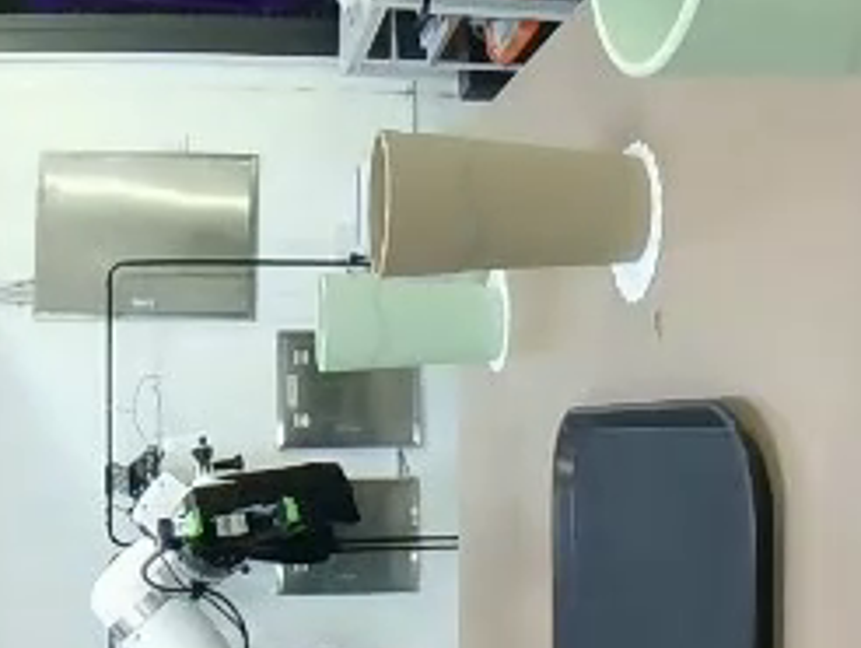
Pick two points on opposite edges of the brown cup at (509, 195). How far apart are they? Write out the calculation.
Actual size ≈ 7.1 cm
Edge pixels: (509, 145), (509, 267)
Size in the image = 267 - 145 = 122 px
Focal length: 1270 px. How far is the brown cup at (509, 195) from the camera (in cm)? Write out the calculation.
Depth = focal length * actual size / size in the image = 1270 * 7.1 / 122 = 73.9 cm
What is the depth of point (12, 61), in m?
4.597
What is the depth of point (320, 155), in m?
4.628
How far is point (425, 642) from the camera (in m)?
4.411
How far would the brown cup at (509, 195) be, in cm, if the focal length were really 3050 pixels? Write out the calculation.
Depth = focal length * actual size / size in the image = 3050 * 7.1 / 122 = 177.5 cm
